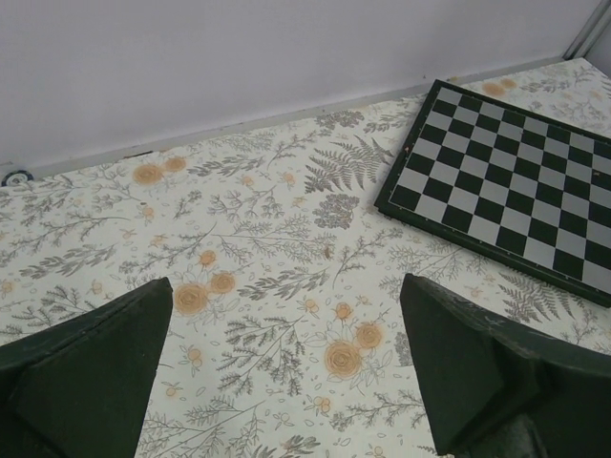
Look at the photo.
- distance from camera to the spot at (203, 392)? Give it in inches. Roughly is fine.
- around 16in
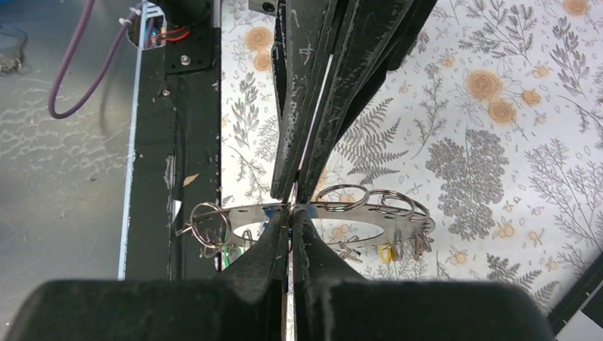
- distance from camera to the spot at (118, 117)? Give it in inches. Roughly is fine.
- around 20in
